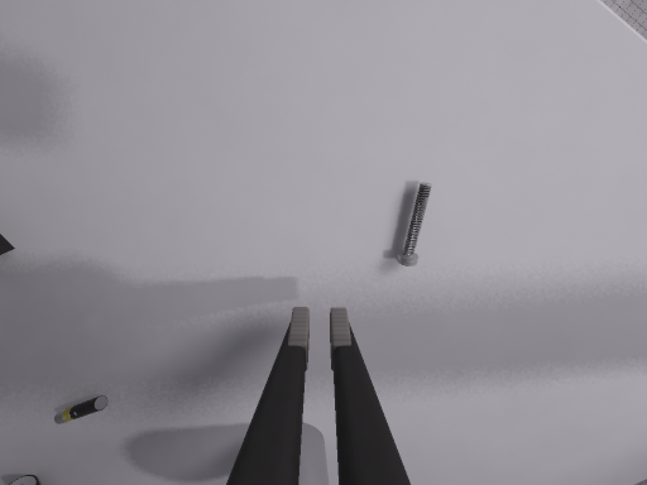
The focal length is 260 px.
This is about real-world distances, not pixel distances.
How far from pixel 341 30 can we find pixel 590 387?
0.994 feet

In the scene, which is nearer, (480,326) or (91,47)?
(91,47)

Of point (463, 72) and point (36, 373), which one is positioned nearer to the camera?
point (463, 72)

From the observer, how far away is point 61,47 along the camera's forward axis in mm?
105

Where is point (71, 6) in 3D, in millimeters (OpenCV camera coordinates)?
(-98, -91, 100)

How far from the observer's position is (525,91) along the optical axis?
11.2 cm

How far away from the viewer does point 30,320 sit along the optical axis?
6.77 inches

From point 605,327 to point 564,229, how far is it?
9.4 centimetres

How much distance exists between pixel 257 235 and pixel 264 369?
0.368ft

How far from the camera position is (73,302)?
0.165m

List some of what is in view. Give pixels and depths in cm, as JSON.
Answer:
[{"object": "battery", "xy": [81, 409], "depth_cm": 20.2}, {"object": "bolt", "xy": [416, 222], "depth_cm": 13.2}]

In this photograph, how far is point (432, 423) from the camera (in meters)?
0.226

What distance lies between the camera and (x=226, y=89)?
0.367ft

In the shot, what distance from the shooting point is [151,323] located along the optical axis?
174 millimetres

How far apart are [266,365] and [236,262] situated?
91mm

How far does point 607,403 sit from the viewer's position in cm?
21.3

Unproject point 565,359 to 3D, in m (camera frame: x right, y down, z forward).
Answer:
(0.178, 0.086, 0.189)

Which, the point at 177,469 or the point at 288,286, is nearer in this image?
the point at 288,286
